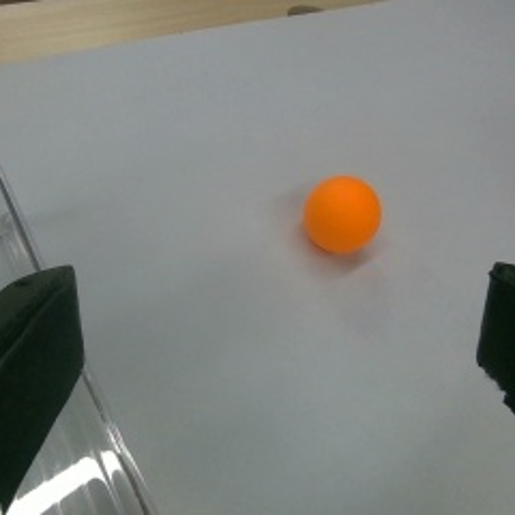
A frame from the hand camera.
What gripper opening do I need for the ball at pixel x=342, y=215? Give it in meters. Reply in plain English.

The ball at pixel x=342, y=215 measures 0.039 meters across.

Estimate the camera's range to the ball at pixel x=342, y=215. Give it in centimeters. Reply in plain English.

The estimated depth of the ball at pixel x=342, y=215 from the camera is 23.0 centimeters.

